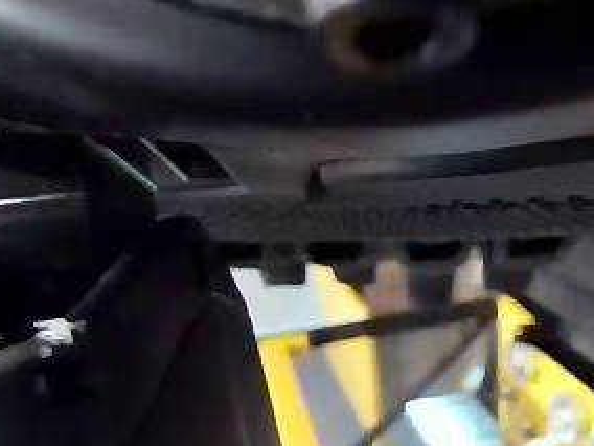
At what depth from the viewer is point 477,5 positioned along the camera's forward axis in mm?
53

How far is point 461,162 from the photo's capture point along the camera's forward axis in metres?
0.070

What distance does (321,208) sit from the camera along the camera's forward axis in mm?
81

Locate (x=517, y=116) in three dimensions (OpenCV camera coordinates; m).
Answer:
(0.020, -0.009, 0.059)

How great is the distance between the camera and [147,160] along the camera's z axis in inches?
2.85

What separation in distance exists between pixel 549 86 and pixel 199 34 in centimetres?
3.0

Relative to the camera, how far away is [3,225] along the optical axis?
0.066 metres

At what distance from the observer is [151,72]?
0.057 meters

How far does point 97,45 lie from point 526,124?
0.038m

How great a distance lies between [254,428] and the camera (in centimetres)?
8.2

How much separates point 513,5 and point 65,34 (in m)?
0.036

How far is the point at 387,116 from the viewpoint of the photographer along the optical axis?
6.0 cm

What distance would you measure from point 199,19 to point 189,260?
31 millimetres

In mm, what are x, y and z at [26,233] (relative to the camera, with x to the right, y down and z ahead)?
(-27, 1, 66)

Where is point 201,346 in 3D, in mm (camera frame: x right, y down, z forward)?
(-11, 15, 74)

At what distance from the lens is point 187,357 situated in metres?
0.070
